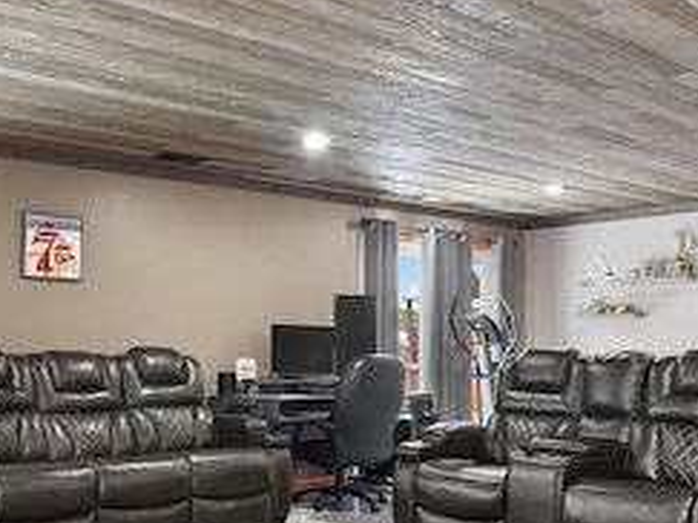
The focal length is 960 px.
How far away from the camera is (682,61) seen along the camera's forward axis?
4.50m

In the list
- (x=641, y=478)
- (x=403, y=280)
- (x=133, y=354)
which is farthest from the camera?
(x=403, y=280)

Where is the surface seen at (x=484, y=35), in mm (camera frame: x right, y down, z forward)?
(535, -906, 4090)

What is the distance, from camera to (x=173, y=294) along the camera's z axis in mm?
6749

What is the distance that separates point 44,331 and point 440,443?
264 cm

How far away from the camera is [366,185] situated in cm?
767

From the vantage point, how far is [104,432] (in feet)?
18.3

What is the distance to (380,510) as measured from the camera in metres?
6.47

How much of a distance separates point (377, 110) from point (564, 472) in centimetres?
214

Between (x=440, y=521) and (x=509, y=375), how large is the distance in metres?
1.11

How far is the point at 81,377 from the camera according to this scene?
5668mm

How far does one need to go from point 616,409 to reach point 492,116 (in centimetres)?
173

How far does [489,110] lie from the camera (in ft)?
17.5

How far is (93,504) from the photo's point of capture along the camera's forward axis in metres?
4.85

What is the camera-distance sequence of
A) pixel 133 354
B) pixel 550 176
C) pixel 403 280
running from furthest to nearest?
pixel 403 280, pixel 550 176, pixel 133 354

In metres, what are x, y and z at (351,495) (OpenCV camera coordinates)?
(0.01, 1.66, 6.70)

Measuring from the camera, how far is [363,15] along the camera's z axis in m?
3.83

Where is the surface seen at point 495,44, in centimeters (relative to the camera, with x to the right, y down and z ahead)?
(60, -90, 421)

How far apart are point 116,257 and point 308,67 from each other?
2548 millimetres

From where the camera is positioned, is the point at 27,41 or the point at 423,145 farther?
the point at 423,145

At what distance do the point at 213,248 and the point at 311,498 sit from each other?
76.9 inches

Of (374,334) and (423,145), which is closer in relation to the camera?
(423,145)

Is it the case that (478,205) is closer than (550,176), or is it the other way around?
(550,176)
